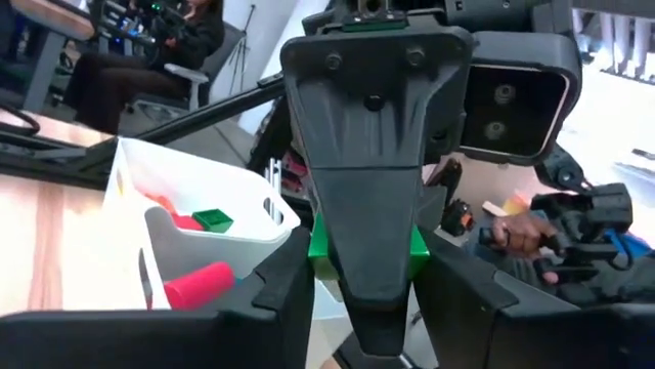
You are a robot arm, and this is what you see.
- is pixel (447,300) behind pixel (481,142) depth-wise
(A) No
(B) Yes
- (A)
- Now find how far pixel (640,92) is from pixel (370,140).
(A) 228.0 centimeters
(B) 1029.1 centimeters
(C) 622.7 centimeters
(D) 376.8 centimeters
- (D)
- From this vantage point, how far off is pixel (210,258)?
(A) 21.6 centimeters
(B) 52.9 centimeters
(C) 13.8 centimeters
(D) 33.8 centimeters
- (D)
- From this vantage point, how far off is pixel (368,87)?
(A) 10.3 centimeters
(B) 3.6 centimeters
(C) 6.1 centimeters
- (A)
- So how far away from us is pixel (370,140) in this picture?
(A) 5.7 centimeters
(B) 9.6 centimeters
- (B)
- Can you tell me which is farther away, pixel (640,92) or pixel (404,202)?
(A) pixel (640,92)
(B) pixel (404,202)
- (A)
